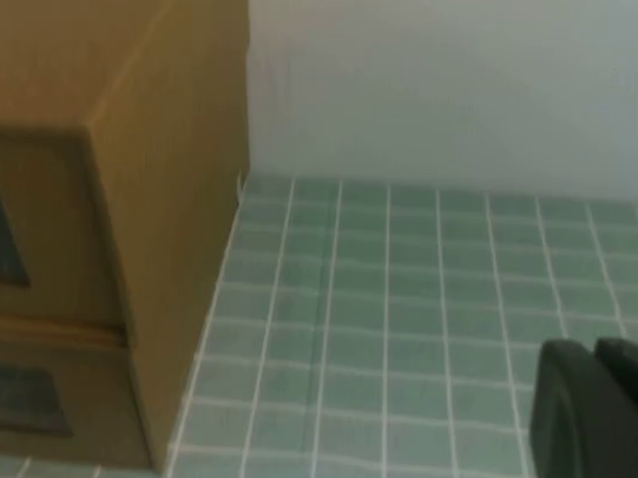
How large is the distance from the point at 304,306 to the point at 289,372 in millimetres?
67

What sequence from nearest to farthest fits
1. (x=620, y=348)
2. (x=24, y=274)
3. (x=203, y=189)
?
(x=620, y=348) → (x=24, y=274) → (x=203, y=189)

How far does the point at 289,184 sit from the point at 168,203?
272 mm

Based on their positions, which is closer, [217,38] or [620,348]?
[620,348]

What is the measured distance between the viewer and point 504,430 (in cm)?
49.2

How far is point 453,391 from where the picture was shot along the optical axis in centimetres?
51.6

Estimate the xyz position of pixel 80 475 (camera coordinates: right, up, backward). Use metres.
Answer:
(-0.157, -0.156, -0.471)

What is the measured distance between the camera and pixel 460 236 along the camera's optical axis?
0.64 metres

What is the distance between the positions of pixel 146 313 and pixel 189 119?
5.21 inches

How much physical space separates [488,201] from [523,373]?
7.78 inches

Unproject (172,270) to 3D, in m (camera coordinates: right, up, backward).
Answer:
(-0.093, -0.020, -0.453)

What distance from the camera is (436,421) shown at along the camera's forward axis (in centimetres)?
49.7

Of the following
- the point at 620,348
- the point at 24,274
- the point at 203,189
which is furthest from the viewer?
the point at 203,189

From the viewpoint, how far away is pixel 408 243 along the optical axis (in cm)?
63.0

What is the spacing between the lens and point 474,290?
0.59 meters

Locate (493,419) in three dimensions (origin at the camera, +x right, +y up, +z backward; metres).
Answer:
(0.122, -0.126, -0.498)

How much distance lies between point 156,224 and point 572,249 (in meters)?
0.38

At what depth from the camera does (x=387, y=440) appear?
48.6cm

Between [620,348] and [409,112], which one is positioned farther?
[409,112]

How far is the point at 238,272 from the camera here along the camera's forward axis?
0.60 metres

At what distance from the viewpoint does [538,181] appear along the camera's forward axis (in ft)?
2.22

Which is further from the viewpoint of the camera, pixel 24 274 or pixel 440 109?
pixel 440 109

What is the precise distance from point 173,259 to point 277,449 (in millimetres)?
148
